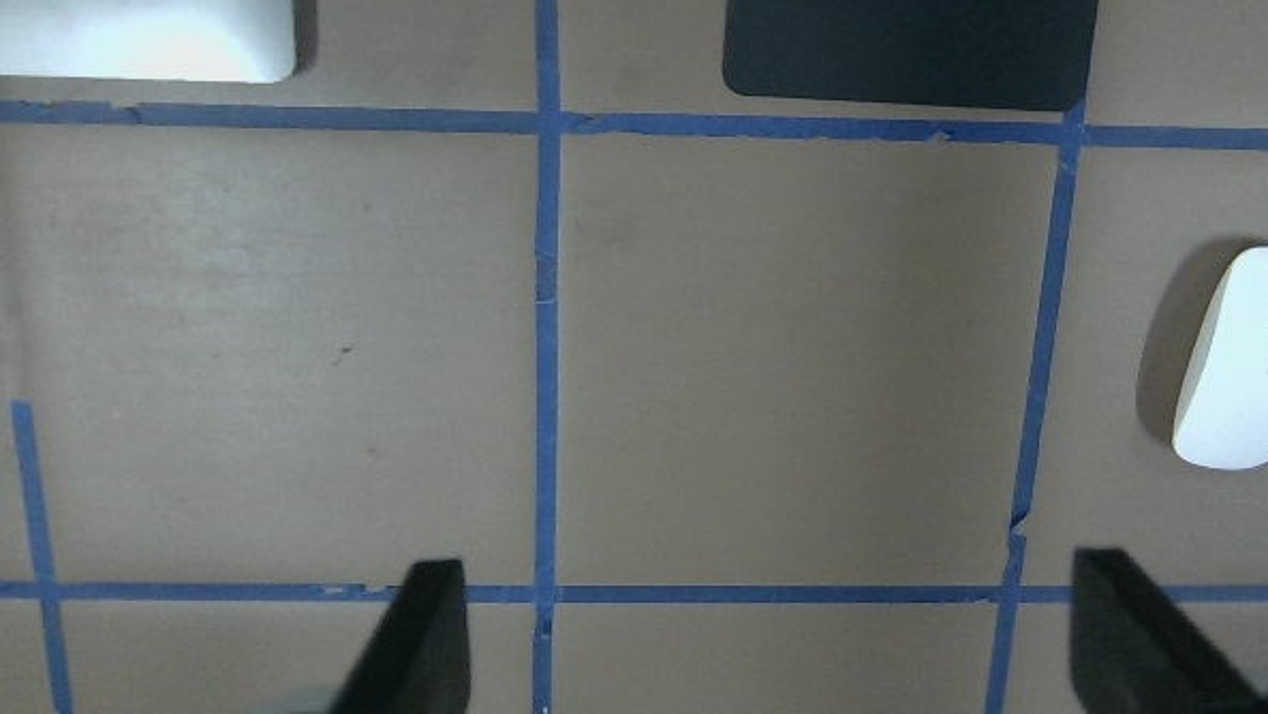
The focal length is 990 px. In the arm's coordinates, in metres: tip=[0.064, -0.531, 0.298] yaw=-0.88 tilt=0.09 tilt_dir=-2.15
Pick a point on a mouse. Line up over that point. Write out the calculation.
Mouse: at (1262, 347)
Spot straight below the gripper: (698, 227)
Offset right in the image ≈ 0.265 m
Offset up in the image ≈ -0.064 m
Image right, in the arm's axes = (cos(yaw), sin(yaw)) = (cos(-0.88), sin(-0.88)) = (0.637, -0.771)
Image up, in the arm's axes = (-sin(yaw), cos(yaw)) = (0.771, 0.637)
Move = offset right * image right + offset up * image up = 0.265 * (0.637, -0.771) + (-0.064) * (0.771, 0.637) = (0.119, -0.245) m
Target = tip + move = (0.064, -0.531) + (0.119, -0.245) = (0.183, -0.776) m
Length of the move = sqrt(0.119^2 + (-0.245)^2) = 0.272 m
Lined up before moving (within 0.02 m)? 0.272 >= 0.02, so no
